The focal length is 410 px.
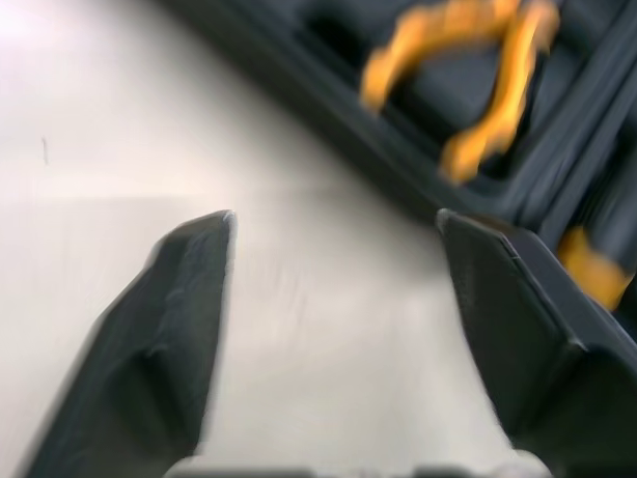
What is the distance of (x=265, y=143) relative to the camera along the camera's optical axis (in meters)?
0.13

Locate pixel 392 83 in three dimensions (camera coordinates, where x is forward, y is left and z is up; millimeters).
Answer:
(128, -23, 49)

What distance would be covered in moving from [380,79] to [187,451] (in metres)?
0.11

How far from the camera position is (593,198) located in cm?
12.3

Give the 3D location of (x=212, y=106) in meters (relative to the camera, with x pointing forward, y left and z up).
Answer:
(0.132, 0.035, 0.043)

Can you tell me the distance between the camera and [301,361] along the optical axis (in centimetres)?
10.1

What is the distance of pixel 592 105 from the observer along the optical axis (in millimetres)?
142

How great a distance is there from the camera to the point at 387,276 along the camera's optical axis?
0.387ft

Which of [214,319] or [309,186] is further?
[309,186]

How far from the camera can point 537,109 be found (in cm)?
13.5

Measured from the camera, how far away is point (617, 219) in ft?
0.38

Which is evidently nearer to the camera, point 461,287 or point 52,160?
point 461,287

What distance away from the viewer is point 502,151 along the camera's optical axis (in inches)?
4.94

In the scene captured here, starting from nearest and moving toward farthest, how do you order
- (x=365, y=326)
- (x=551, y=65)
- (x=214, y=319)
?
(x=214, y=319), (x=365, y=326), (x=551, y=65)

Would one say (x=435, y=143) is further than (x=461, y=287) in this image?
Yes

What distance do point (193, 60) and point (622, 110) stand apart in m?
0.15

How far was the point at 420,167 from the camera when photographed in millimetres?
119

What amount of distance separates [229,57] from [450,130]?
0.263 feet

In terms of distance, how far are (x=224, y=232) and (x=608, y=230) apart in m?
0.11

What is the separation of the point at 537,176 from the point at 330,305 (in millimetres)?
72

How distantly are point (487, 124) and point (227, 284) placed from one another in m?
0.09

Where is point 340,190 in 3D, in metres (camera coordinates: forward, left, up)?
(0.129, -0.007, 0.015)

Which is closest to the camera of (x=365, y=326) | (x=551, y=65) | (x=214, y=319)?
(x=214, y=319)
